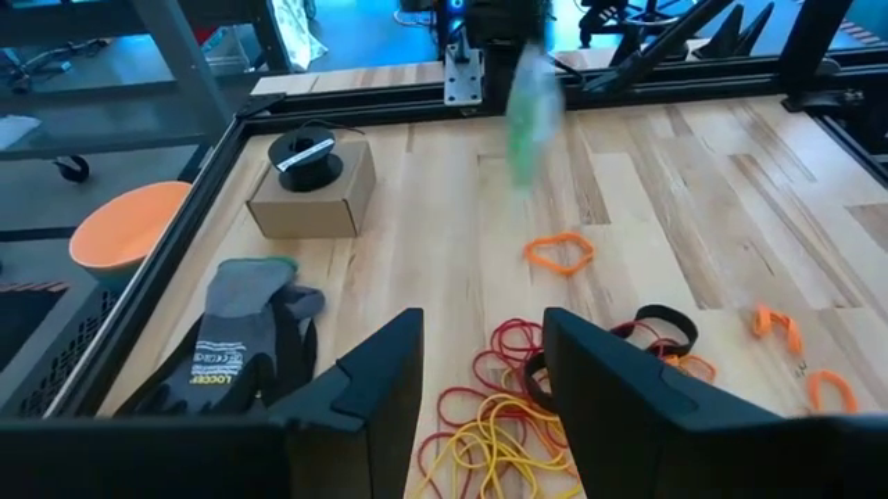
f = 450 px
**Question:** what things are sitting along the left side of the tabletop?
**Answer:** black spool, cardboard box, grey and black gloves

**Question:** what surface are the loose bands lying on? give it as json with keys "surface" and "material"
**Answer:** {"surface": "tabletop", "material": "wood"}

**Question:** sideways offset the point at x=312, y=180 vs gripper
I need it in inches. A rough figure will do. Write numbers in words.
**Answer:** six inches to the left

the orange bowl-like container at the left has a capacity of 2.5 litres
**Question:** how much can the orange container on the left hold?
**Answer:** it can hold 2.5 litres.

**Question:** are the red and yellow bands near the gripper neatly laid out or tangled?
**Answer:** tangled in a loose pile

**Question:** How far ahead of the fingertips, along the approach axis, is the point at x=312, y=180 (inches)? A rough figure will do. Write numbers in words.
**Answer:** fourteen inches

